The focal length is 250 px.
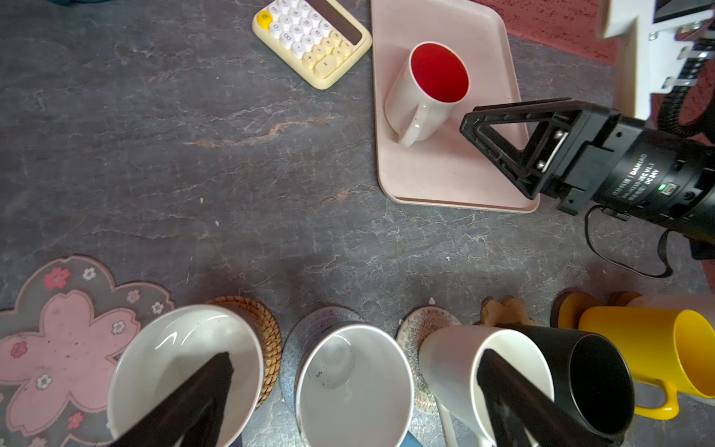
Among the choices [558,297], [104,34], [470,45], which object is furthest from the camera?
[470,45]

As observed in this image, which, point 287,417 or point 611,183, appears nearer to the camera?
point 611,183

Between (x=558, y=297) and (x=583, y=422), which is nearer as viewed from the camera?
(x=583, y=422)

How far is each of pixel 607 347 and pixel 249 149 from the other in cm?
42.7

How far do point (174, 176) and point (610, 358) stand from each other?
18.99 inches

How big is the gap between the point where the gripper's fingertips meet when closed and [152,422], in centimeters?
5.9

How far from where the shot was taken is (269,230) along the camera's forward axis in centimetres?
28.6

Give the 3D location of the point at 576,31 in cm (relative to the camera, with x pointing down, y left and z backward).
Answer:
(-37.3, -46.5, -52.8)

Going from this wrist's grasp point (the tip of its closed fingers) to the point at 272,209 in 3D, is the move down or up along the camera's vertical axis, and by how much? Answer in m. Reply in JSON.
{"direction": "up", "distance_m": 0.064}

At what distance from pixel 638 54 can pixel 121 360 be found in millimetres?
369

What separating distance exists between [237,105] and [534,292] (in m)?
0.469

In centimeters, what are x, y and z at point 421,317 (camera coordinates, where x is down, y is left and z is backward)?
(10.7, -7.9, -30.1)

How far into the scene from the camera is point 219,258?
265mm

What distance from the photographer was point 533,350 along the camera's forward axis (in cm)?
21.6

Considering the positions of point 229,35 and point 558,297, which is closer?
point 229,35

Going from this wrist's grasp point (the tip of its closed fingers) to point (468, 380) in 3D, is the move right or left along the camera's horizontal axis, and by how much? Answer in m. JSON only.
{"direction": "right", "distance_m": 0.089}

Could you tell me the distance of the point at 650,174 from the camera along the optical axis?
0.172m

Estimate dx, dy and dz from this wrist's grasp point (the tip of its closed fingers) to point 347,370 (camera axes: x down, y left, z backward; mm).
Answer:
(94, 7, -168)

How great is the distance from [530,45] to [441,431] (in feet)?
2.134

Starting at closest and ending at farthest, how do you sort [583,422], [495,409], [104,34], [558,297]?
[495,409], [583,422], [104,34], [558,297]

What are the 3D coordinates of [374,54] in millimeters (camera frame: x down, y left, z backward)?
(-232, -29, -374)

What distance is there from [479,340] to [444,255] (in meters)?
0.140

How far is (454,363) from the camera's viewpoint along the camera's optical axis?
219mm

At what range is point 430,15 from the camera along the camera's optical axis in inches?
17.33

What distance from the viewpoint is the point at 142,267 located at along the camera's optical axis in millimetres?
245

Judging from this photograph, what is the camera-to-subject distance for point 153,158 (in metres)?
0.271

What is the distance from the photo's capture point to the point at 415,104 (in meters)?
0.304
